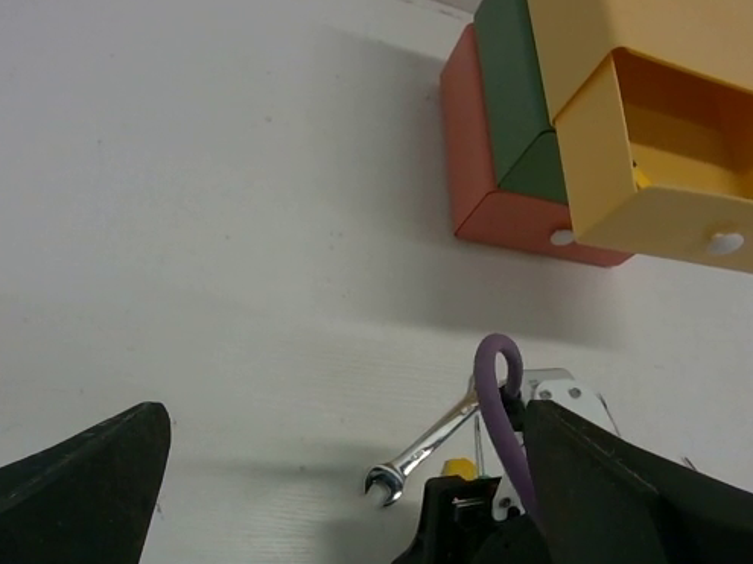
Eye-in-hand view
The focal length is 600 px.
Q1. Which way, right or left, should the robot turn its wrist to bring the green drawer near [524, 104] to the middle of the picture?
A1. right

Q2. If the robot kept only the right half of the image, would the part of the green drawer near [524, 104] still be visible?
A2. yes

